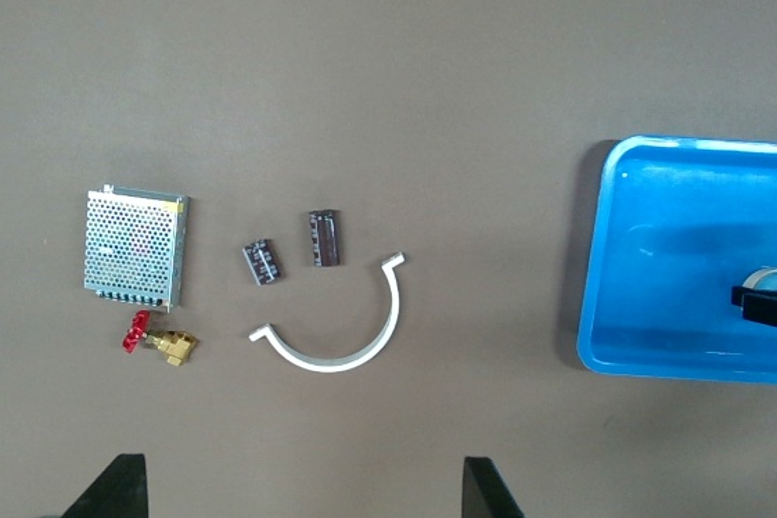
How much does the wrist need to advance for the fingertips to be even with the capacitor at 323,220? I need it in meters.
around 0.440 m
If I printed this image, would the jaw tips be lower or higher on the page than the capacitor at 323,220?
lower
